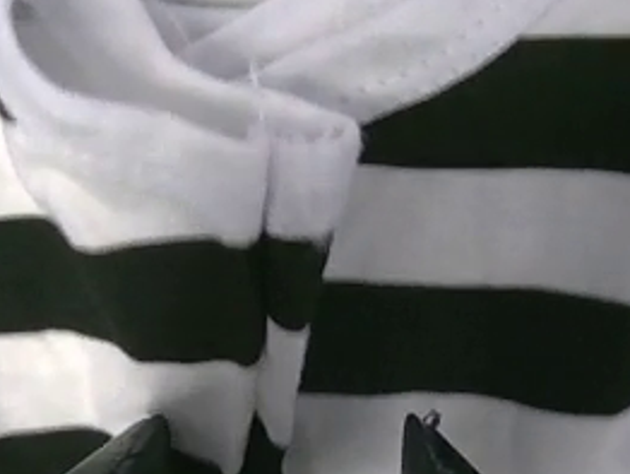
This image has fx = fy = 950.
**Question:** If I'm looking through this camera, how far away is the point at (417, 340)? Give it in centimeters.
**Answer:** 15.2 centimeters

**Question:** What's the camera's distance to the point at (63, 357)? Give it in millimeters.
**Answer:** 153 millimeters

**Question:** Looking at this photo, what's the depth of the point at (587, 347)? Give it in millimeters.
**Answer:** 149 millimeters

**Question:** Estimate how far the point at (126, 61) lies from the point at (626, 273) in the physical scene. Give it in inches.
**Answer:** 3.2 inches

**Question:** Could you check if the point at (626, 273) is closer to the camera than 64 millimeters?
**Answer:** no

